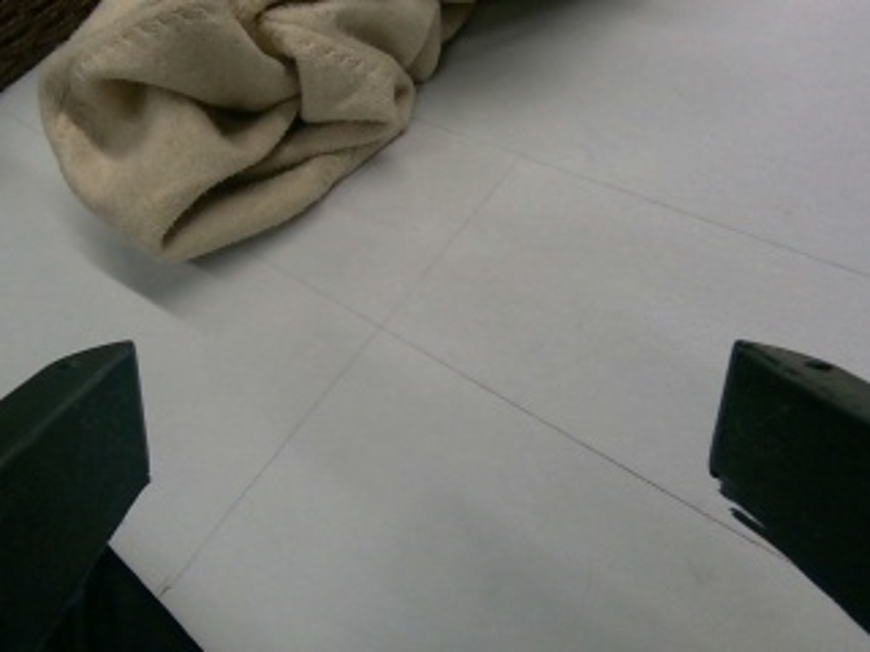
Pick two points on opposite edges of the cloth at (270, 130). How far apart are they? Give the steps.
True size ≈ 14.0 cm
Endpoints: (44, 130), (401, 130)
Size in pixels = 401 - 44 = 357 px
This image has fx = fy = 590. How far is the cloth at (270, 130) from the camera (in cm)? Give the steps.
Distance from the camera = focal length * true size / size in pixels = 590 * 14.0 / 357 = 23.1 cm
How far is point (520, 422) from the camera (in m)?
0.179
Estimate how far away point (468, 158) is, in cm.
24.0
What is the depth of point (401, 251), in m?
0.222
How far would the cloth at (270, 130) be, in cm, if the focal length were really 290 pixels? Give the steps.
Distance from the camera = focal length * true size / size in pixels = 290 * 14.0 / 357 = 11.4 cm
